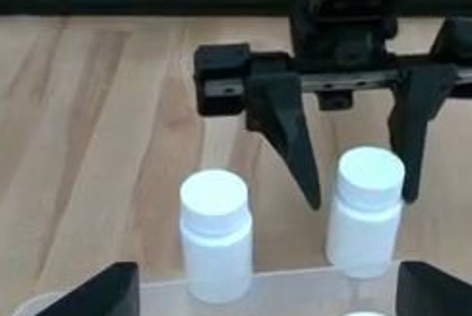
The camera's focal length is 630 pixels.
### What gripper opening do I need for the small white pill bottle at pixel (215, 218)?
~3.8 centimetres

